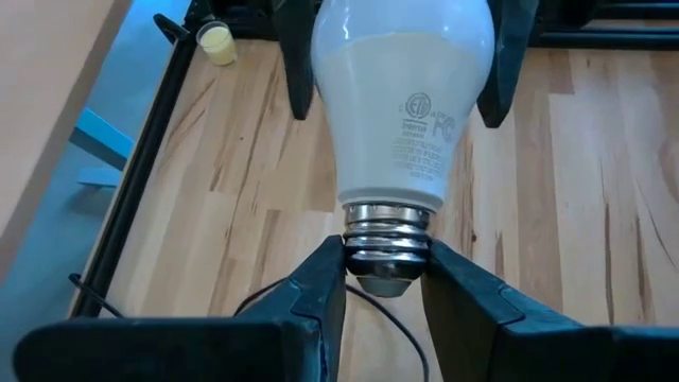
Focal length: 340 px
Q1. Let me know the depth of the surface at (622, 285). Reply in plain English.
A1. Approximately 370 mm.

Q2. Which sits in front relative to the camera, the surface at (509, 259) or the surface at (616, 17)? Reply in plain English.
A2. I'd say the surface at (509, 259).

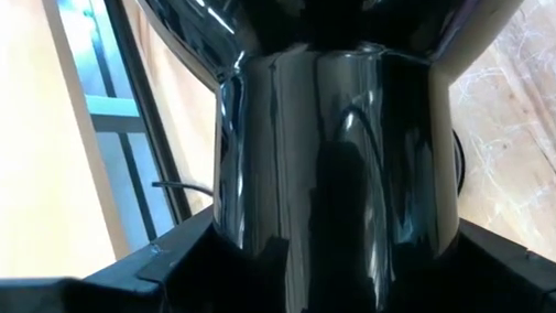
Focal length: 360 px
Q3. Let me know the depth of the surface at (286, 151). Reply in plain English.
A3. Approximately 72 mm.

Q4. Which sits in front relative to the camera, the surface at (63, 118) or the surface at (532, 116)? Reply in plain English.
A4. I'd say the surface at (532, 116).

